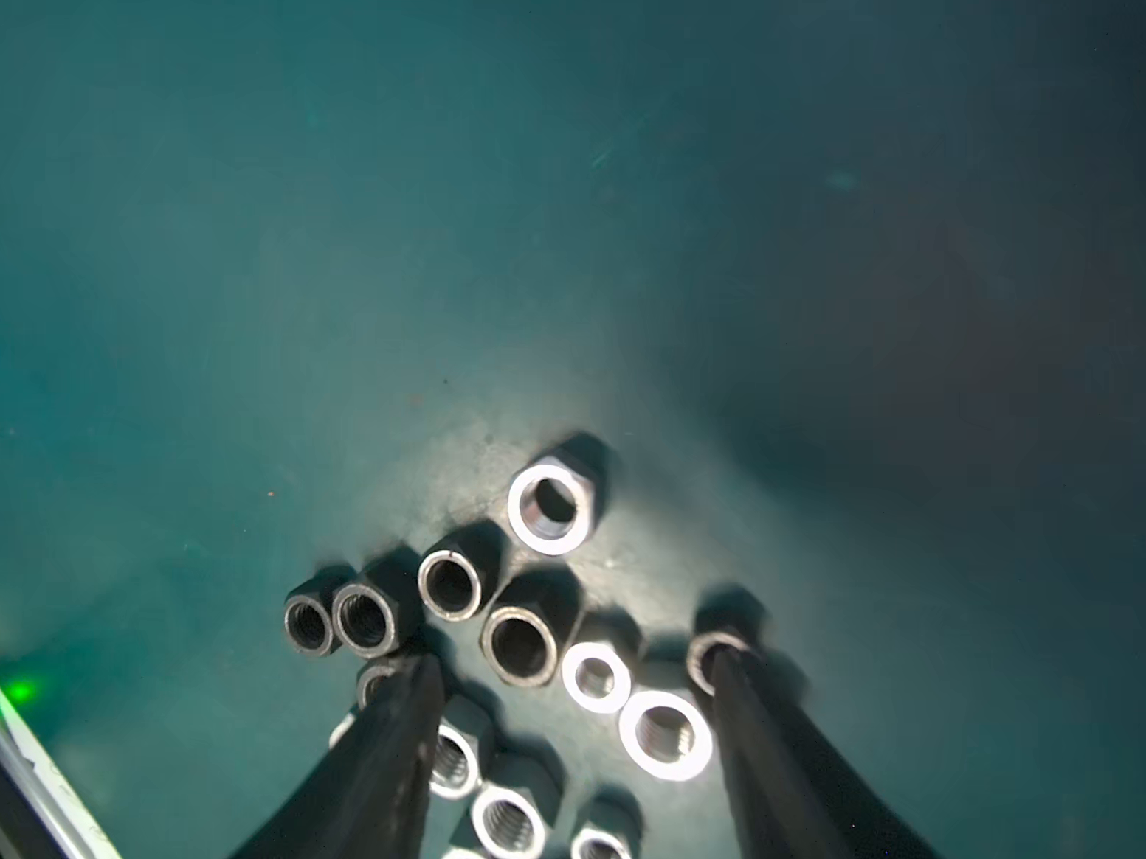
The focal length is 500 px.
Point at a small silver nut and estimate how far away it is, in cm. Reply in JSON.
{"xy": [519, 798], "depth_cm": 14.6}
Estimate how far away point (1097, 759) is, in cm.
11.4
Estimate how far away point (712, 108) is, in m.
0.120
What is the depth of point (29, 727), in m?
0.223
